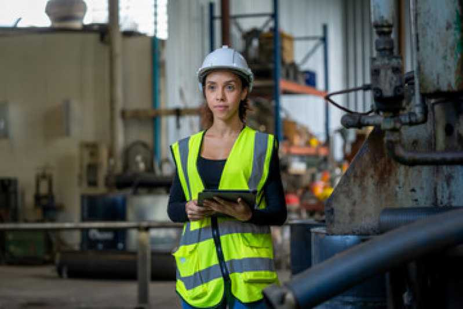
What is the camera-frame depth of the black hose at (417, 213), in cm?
206.8
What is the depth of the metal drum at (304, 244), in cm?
466.0
